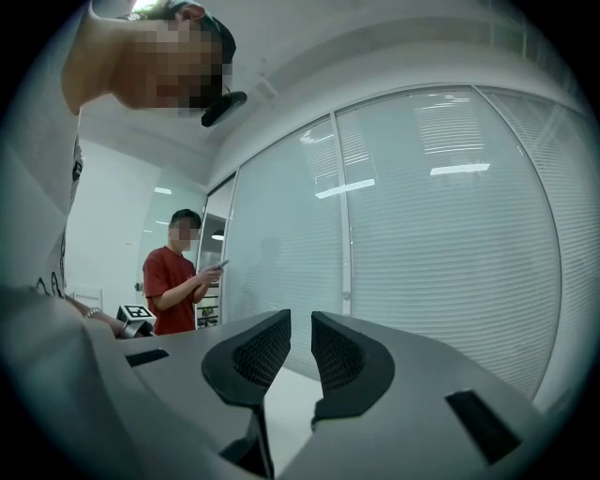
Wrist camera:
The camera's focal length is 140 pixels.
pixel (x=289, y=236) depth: 32.6 inches
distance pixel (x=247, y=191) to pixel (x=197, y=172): 58.7 inches
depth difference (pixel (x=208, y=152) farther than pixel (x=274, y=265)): 45.9 inches
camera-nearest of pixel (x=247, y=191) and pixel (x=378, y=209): pixel (x=378, y=209)
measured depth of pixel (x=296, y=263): 30.0 inches
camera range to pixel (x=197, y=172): 72.9 inches
